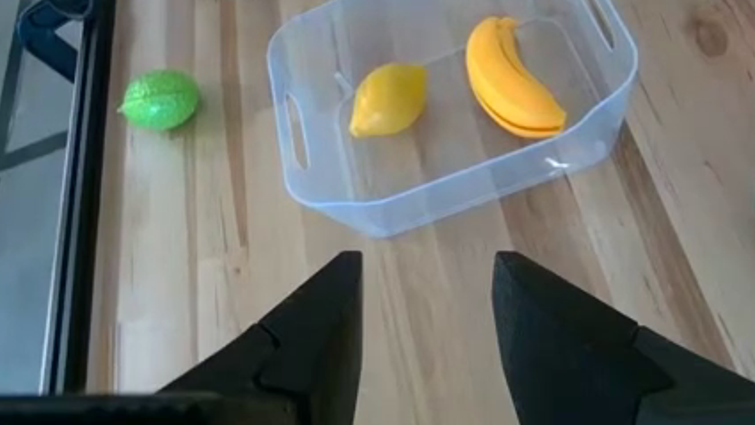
1. In which direction, leftward or rightward from the camera, would a sideways sweep of the banana bring it into contact with the yellow lemon? Return JSON.
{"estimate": "leftward"}
2. Nudging the banana so it sits further from the image's vertical centre line means moving it which way, left or right? Return JSON.
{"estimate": "right"}
